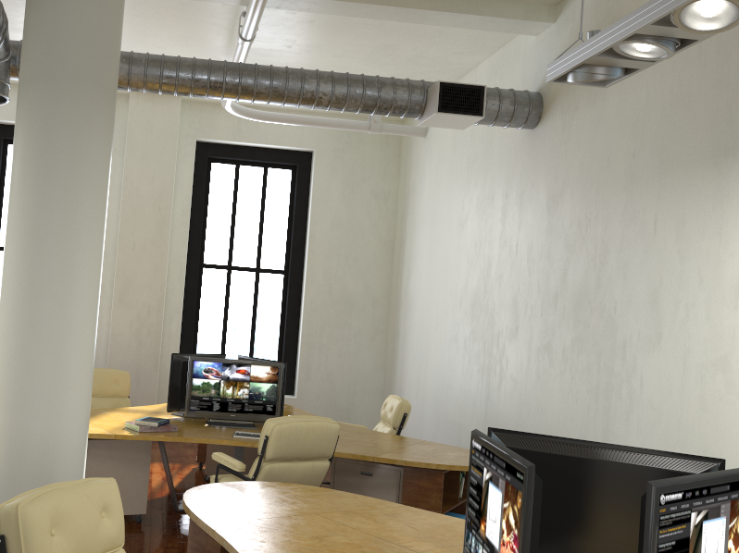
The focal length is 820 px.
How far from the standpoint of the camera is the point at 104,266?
404 inches

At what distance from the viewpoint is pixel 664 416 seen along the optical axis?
5374mm

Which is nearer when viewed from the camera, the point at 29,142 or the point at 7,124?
the point at 29,142

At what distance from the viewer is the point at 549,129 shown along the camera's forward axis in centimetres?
718

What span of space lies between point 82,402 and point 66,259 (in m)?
0.75

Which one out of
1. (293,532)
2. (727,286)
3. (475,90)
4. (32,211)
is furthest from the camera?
(475,90)

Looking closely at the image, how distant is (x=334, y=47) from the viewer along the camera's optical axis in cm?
841

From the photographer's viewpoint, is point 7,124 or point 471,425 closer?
point 471,425

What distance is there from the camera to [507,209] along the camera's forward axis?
25.8 feet

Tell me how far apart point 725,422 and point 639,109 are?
219 centimetres

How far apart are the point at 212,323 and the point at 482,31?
1174cm

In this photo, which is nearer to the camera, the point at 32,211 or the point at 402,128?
the point at 32,211

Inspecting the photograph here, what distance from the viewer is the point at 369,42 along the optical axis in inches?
324

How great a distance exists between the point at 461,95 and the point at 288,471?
134 inches

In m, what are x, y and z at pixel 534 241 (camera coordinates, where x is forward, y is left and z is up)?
(7.25, -1.34, 0.29)

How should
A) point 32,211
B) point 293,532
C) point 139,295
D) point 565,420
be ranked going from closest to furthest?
point 293,532 → point 32,211 → point 565,420 → point 139,295

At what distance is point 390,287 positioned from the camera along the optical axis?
11230 millimetres

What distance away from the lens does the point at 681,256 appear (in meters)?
5.37

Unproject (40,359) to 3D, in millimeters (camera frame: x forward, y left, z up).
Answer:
(3849, 1616, -412)

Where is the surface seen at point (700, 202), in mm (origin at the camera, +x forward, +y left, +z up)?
(5242, -1882, 426)

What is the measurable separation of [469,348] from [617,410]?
2636 millimetres

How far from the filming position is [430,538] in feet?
12.3

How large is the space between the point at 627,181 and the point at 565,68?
2.20m
